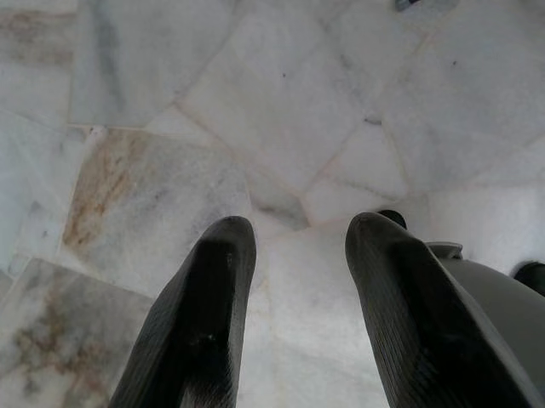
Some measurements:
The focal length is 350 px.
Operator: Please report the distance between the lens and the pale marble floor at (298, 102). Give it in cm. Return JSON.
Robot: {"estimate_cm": 66.7}
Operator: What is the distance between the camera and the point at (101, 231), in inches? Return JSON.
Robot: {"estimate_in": 28.9}
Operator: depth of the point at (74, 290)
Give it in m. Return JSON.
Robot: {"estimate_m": 0.745}
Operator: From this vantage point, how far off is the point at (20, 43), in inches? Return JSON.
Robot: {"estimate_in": 32.0}
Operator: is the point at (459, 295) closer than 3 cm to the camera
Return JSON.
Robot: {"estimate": false}
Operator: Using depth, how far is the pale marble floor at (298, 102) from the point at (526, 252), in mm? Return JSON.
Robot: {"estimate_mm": 498}
